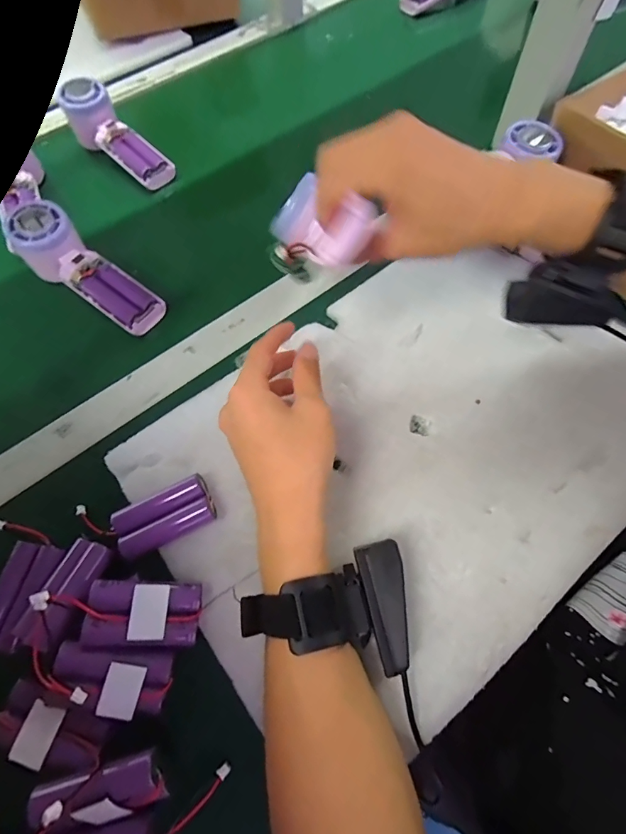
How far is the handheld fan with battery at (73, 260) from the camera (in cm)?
38.4
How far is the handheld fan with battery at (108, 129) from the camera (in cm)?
48.9
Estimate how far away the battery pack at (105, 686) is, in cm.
24.3
